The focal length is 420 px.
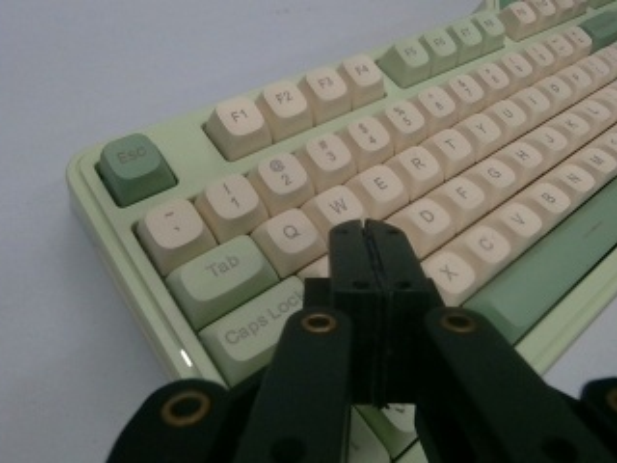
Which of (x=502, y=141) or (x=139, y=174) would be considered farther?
(x=502, y=141)

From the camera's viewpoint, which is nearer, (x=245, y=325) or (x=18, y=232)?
(x=245, y=325)

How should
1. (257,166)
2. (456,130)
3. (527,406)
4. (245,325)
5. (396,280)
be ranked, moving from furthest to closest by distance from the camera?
(456,130) → (257,166) → (245,325) → (396,280) → (527,406)

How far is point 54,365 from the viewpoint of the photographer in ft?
0.420

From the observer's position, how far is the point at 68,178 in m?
0.132

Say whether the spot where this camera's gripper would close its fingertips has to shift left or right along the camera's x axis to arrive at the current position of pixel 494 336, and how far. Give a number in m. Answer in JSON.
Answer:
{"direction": "right", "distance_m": 0.017}

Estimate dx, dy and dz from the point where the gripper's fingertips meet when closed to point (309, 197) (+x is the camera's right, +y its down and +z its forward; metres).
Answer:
(-0.012, -0.019, 0.025)

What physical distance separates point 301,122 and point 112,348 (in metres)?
0.099

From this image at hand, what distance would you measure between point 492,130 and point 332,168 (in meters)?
0.075

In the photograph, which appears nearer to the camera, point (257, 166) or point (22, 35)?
point (257, 166)

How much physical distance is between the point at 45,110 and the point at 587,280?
22.8cm

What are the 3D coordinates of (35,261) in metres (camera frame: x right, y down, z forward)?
(-0.094, 0.010, 0.147)

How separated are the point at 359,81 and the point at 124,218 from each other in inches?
3.95

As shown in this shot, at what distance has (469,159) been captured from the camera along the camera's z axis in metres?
0.160

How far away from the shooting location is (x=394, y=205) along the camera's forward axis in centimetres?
14.1

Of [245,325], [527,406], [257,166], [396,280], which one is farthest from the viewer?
[257,166]

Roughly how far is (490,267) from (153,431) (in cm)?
11.0

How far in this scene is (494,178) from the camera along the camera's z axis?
152mm

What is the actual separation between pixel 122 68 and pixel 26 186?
0.080 metres

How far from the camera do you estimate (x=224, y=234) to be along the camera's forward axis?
0.414 feet

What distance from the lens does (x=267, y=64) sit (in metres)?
0.224

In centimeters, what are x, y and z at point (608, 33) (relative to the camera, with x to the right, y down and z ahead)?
(16.4, -10.8, 22.3)

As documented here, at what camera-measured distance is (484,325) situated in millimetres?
69

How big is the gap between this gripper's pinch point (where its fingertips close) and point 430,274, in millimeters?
28

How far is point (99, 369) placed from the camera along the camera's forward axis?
129 mm

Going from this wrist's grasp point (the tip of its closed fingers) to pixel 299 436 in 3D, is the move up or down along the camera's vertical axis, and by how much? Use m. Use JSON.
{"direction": "down", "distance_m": 0.016}

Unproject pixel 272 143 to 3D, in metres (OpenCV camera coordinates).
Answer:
(-0.013, -0.031, 0.150)
